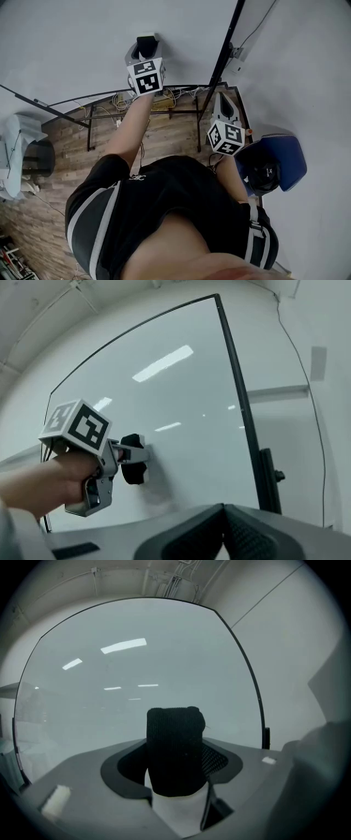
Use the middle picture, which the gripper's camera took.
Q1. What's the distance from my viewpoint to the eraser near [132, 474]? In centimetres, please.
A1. 31.3 centimetres.

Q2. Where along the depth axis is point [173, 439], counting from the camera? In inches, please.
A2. 13.1 inches.

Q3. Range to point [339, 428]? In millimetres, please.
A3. 390 millimetres.

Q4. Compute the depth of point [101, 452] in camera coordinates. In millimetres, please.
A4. 213 millimetres.

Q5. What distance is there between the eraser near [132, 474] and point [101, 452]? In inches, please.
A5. 4.9 inches.

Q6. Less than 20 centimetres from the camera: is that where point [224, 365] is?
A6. No.

